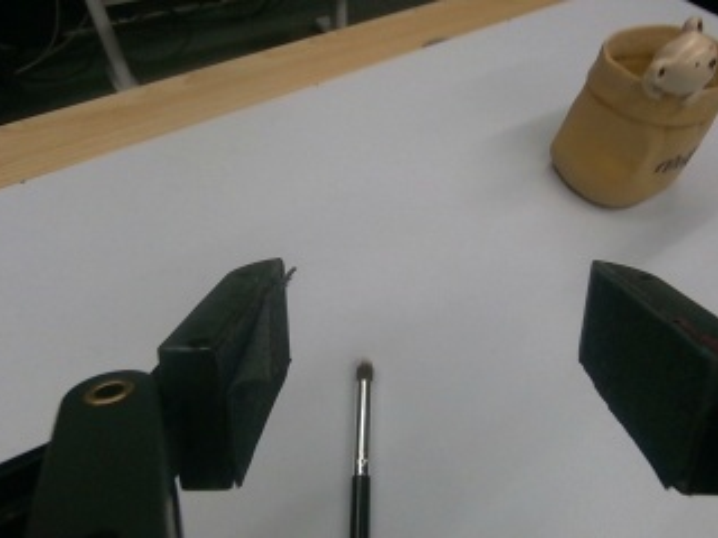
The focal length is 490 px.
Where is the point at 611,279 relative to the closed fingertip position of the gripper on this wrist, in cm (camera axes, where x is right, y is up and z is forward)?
(3.1, 0.6, -2.5)

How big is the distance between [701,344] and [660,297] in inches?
0.58

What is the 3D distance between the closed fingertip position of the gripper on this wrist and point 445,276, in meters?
0.148

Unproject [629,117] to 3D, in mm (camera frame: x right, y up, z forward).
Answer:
(143, 80, 248)

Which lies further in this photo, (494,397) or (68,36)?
(68,36)

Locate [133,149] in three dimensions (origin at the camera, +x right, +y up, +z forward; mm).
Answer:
(-144, 77, 320)

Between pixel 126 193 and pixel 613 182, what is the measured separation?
284 millimetres

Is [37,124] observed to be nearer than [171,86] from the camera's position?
Yes

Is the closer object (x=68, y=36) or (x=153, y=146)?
(x=153, y=146)

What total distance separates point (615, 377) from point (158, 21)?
208.8 centimetres

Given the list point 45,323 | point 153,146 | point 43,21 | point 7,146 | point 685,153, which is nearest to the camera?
point 45,323

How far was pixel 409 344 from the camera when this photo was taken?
9.18 inches

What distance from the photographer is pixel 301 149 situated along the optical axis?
0.321 metres

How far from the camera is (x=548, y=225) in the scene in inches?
11.06

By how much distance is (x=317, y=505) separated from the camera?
19.0 centimetres

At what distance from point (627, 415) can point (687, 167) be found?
305mm

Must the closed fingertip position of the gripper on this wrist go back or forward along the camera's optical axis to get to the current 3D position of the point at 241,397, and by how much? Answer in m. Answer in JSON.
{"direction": "back", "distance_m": 0.035}

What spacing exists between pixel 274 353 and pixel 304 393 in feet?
0.432

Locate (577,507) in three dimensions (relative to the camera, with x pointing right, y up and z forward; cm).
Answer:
(8.7, -9.5, 18.8)

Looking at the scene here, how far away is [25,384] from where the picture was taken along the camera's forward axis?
221 mm

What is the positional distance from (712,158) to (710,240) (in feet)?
0.281

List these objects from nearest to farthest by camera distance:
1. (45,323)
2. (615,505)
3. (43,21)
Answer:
(615,505) < (45,323) < (43,21)

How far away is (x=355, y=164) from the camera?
31.2cm

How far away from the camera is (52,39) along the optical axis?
1.550m

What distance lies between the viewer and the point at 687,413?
68 mm

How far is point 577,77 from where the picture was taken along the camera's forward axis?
0.380 meters

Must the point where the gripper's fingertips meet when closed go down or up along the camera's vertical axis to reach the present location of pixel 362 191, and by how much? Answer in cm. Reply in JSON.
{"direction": "up", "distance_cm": 5.5}
